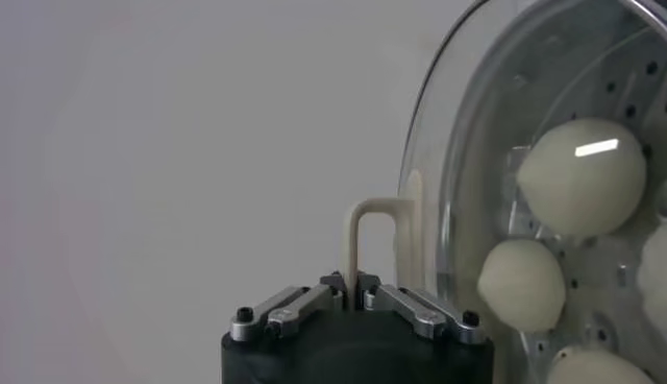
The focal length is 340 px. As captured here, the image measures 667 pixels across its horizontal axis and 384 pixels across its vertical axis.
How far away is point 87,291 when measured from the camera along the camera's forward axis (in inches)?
20.31

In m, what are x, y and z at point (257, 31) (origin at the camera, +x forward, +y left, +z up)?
(0.548, 0.124, 0.259)

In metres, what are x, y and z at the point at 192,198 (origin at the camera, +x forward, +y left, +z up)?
(0.531, 0.222, -0.008)

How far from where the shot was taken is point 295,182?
1.760ft

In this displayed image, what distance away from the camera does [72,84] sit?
0.536 m

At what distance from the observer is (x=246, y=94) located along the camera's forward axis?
1.773 feet

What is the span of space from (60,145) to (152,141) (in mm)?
142

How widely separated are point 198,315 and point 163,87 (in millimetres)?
359

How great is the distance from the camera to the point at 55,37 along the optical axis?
54.2 cm

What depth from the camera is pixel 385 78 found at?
54.8 centimetres

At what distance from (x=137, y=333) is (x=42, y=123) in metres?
0.357

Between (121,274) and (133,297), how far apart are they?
0.040m

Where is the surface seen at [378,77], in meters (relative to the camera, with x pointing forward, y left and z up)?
(0.548, -0.069, 0.185)

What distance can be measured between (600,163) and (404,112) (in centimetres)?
37.7

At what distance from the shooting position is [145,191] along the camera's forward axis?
20.79 inches

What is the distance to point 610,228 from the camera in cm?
19.9

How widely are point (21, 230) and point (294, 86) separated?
47.2 cm

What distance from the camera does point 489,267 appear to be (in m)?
0.282
